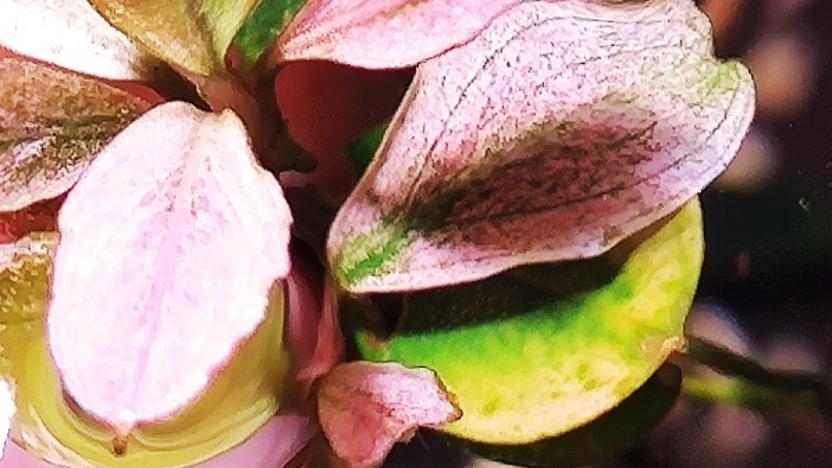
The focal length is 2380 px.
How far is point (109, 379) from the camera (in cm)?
8.2
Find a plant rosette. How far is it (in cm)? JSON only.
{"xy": [188, 46], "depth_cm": 9.2}
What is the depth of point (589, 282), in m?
0.101
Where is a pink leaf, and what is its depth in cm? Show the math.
Location: (543, 144)
Endpoints: (329, 251), (739, 63)
Size in the image = √((739 − 329)² + (251 − 63)²) = 451 px
True size ≈ 1.8 cm
Depth = focal length × true size / size in the image = 2380 × 1.8 / 451 = 9.5 cm
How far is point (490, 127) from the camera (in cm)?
9.4
